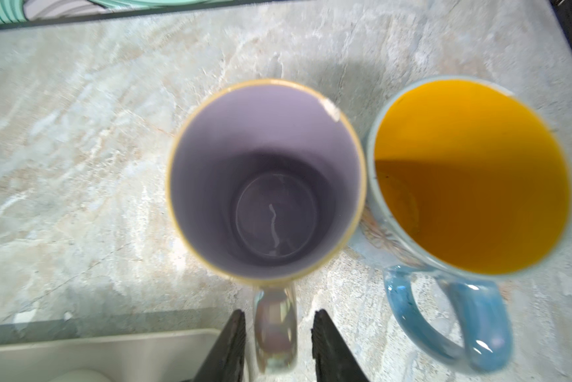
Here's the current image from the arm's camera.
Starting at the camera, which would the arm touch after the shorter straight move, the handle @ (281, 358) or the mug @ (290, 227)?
the handle
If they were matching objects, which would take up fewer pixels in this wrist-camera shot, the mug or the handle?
the mug
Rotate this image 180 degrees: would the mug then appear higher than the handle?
no
